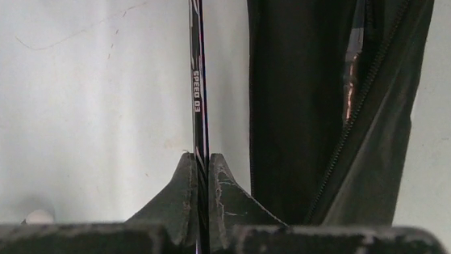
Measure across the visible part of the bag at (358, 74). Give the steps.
Actual span: about 13.5 cm
Edge pixels: (250, 74), (419, 74)
Span in the image = 419 - 250 = 169 px
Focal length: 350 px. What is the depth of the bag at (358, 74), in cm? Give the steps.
Distance from the camera = focal length * actual span / span in the image = 350 * 13.5 / 169 = 28.0 cm
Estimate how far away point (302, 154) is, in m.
0.29
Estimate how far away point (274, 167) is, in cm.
29.2
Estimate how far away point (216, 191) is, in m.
0.10
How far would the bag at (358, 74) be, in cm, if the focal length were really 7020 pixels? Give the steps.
Distance from the camera = focal length * actual span / span in the image = 7020 * 13.5 / 169 = 560.8 cm
